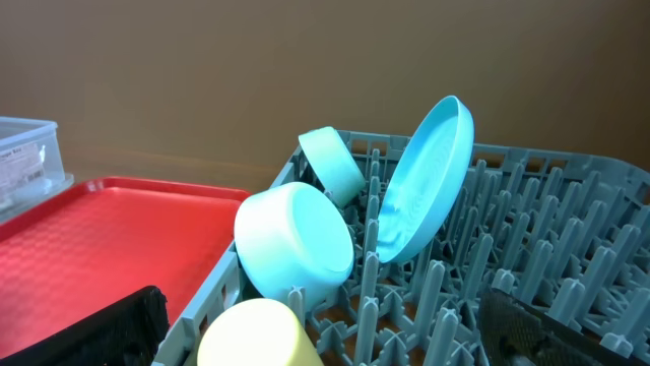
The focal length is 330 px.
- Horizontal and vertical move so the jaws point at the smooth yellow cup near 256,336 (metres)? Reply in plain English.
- Needs 0.036m left and 0.079m down to point at the smooth yellow cup near 256,336.
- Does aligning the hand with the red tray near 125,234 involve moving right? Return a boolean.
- false
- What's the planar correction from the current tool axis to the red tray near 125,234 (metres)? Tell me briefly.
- It's 0.262m left and 0.171m down in the gripper's frame.
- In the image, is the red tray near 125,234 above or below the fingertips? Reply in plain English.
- The red tray near 125,234 appears above the fingertips in the image.
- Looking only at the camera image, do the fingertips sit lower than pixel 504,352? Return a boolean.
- False.
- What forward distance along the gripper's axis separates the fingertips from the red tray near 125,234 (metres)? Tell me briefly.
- 0.291m in the pointing direction.
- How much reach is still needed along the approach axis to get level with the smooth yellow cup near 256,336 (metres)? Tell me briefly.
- 0.055m from the fingertips.
